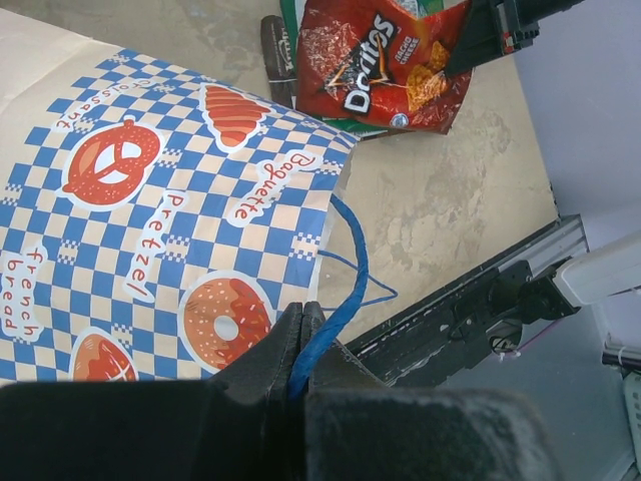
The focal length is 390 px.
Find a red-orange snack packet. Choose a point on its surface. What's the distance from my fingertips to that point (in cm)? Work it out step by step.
Where the fingertips would meet: at (304, 309), depth ≈ 14.8 cm
Red-orange snack packet: at (371, 59), depth ≈ 46.7 cm
Forward = object depth - fingertip depth = 46.7 - 14.8 = 31.9 cm
Right of the fingertips ≈ 6.3 cm
Down from the fingertips ≈ -24.7 cm
Straight-line distance = √(forward² + right² + down²) = √(31.9² + 6.3² + (-24.7)²) = 40.8 cm
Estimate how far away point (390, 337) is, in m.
0.568
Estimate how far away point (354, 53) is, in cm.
46.0
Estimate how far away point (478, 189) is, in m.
0.674
